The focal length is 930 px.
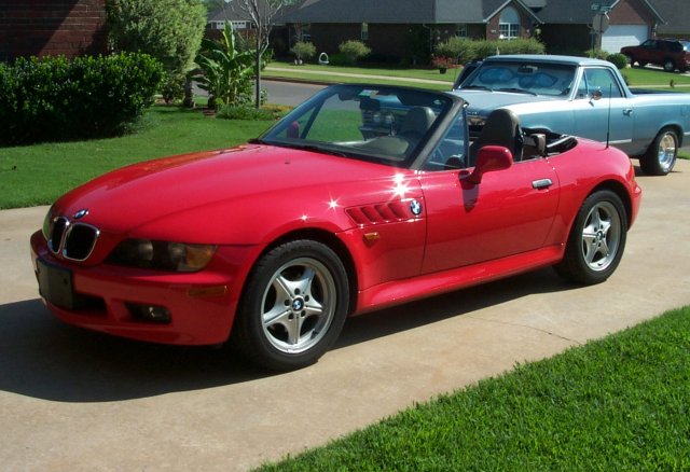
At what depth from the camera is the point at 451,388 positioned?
4.90 m

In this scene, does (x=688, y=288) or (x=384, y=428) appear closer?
(x=384, y=428)

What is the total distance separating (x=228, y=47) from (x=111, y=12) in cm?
312

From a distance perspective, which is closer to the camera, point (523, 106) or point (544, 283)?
point (544, 283)

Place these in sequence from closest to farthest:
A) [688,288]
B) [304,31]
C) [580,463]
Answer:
[580,463]
[688,288]
[304,31]

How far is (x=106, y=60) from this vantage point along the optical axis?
13797 millimetres

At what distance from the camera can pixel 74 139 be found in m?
13.9

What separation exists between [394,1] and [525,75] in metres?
47.6

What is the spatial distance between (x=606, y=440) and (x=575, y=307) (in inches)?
96.4

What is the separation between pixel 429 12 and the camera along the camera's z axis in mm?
55594

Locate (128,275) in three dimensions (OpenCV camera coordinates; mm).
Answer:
(-1079, 196, 4621)

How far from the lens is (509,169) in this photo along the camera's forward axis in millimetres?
6207

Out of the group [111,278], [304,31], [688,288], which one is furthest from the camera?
[304,31]

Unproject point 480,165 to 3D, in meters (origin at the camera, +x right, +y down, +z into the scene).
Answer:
(0.85, -0.44, 5.81)

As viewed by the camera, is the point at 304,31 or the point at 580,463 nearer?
the point at 580,463

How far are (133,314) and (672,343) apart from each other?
3097 millimetres

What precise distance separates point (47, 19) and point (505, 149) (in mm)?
11936

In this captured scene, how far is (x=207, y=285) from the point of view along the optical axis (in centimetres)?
462

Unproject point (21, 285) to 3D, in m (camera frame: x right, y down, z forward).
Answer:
(-2.30, 0.35, 6.59)

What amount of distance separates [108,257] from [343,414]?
144cm

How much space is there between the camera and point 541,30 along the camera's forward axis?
63.9 meters

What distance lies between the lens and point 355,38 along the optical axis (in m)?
60.3

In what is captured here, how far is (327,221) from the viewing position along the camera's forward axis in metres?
5.04
